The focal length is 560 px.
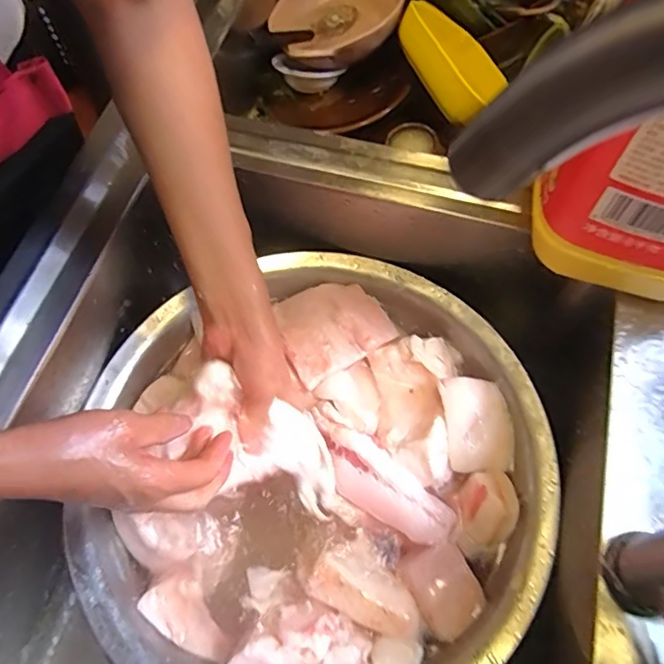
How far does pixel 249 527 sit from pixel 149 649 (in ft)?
0.38

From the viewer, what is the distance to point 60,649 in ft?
1.77

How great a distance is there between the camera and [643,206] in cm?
34.5

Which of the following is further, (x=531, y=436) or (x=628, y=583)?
(x=531, y=436)

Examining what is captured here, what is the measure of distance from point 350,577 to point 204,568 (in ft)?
0.42

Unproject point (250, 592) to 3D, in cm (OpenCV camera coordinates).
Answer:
(-6.9, 22.0, 47.5)

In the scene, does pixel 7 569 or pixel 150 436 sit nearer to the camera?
pixel 150 436

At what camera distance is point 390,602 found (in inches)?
18.16

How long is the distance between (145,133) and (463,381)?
33.7 cm

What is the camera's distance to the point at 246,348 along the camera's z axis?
43.6 centimetres

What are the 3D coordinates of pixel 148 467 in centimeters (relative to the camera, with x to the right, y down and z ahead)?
(-11.4, 8.4, 35.1)

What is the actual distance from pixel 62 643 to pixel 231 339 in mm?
360

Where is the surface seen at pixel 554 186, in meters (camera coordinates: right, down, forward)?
(0.154, -0.101, 0.389)

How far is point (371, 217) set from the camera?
0.52 m

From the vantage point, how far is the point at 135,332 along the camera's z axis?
537 mm

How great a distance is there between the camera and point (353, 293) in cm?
56.9

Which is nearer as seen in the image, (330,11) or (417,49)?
(417,49)

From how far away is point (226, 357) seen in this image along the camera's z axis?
1.467ft

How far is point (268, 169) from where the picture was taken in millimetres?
506

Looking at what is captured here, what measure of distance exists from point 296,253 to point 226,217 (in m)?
0.17

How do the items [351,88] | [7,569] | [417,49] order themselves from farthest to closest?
[351,88]
[417,49]
[7,569]

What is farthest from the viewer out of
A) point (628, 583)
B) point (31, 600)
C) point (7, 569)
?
point (31, 600)

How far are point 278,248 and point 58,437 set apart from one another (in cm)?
31.7
